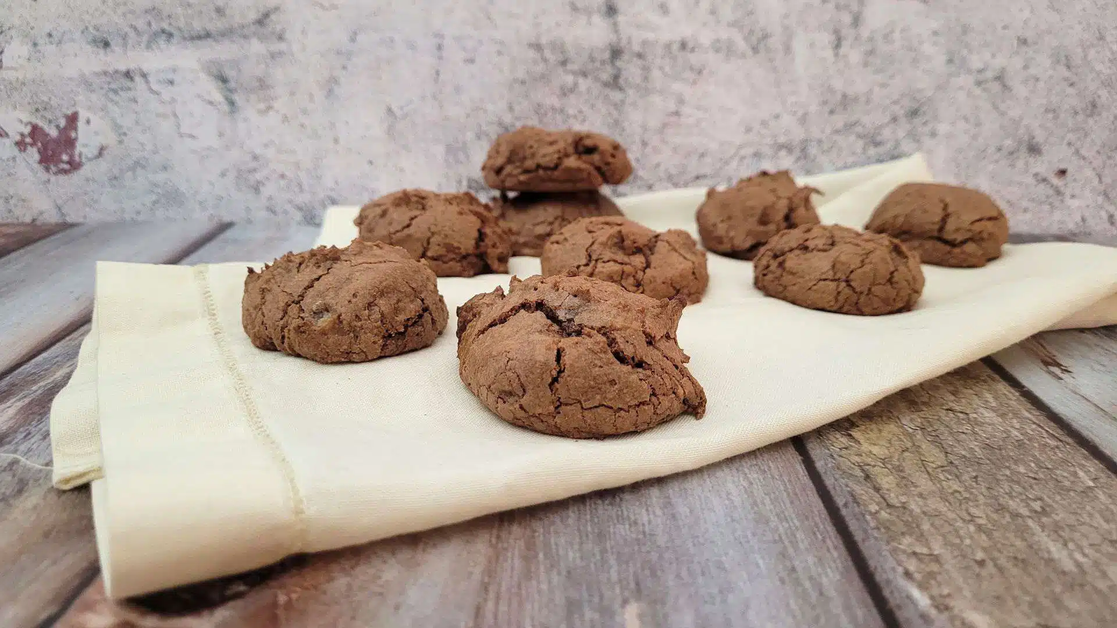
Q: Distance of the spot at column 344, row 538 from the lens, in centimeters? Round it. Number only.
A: 16
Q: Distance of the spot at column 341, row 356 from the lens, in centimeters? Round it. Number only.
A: 23
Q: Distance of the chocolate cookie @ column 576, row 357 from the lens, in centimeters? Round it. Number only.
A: 20
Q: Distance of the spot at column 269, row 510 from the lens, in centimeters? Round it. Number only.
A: 16
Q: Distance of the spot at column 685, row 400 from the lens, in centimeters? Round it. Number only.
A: 21
